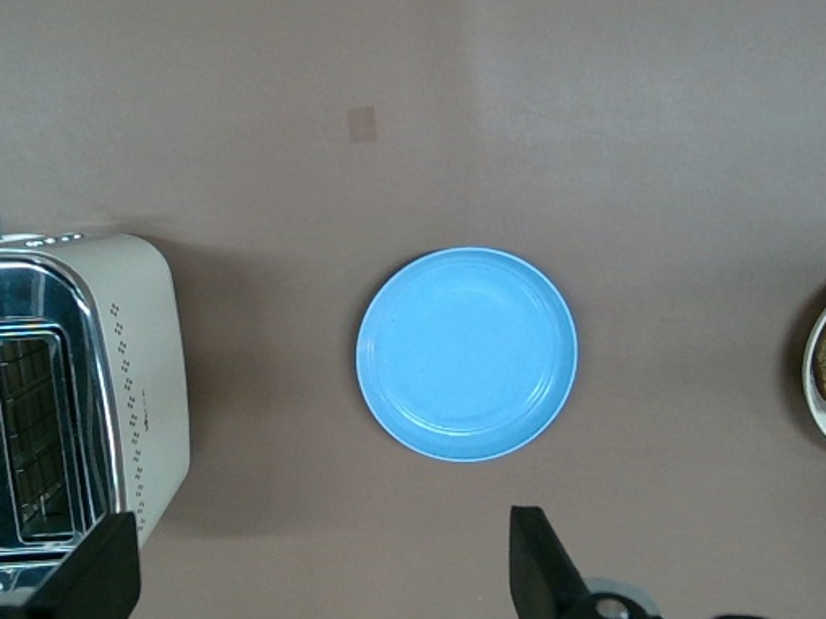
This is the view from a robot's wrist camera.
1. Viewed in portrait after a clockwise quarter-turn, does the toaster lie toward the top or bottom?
Top.
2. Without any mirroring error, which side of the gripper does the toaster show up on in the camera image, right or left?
Left.
